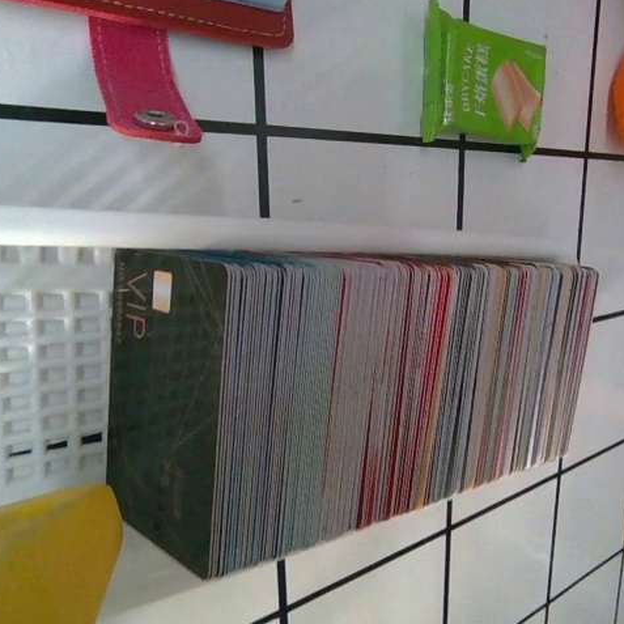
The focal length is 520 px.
fingertips → the snack packet at (x=483, y=75): 7.5in
